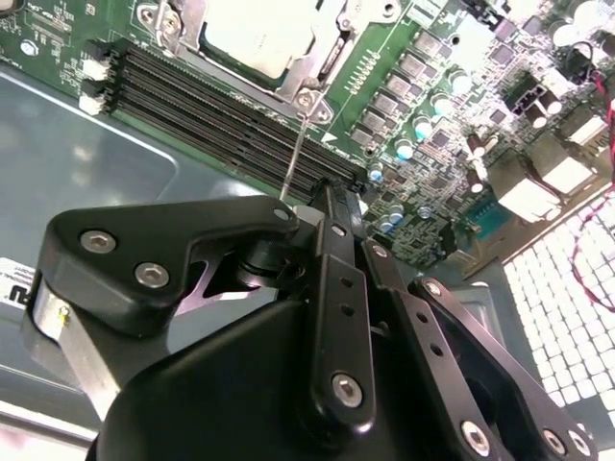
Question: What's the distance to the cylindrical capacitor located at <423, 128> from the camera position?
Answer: about 18.6 cm

